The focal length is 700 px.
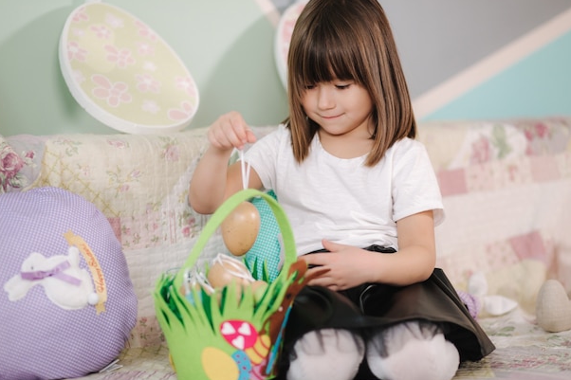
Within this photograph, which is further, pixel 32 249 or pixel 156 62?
pixel 156 62

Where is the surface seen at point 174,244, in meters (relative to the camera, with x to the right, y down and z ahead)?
(-0.22, 0.11, 1.39)

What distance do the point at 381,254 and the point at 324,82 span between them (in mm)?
312

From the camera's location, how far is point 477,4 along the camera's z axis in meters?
2.12

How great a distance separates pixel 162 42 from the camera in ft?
5.30

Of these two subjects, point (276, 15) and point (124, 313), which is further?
point (276, 15)

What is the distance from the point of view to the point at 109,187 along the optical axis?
1323 mm

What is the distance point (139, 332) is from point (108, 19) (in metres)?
0.69

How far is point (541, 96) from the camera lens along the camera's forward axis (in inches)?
87.3

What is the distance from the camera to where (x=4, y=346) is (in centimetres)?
104

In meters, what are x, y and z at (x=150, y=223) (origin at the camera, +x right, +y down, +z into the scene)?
(-0.26, 0.07, 1.37)

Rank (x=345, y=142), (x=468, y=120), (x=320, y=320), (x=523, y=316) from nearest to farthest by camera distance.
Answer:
1. (x=320, y=320)
2. (x=345, y=142)
3. (x=523, y=316)
4. (x=468, y=120)

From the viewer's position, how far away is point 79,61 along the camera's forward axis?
4.82 feet

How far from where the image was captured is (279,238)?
4.45ft

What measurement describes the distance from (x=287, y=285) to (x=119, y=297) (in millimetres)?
351

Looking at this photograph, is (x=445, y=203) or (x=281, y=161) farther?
(x=445, y=203)

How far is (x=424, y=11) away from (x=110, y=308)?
135cm

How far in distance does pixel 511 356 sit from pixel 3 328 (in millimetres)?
839

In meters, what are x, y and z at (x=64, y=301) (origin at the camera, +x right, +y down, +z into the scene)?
(-0.34, 0.17, 1.08)

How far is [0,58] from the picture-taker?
1441 mm

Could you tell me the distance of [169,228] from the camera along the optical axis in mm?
1390

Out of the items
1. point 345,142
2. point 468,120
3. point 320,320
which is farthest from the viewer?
point 468,120

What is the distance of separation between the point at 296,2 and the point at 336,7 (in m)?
0.63
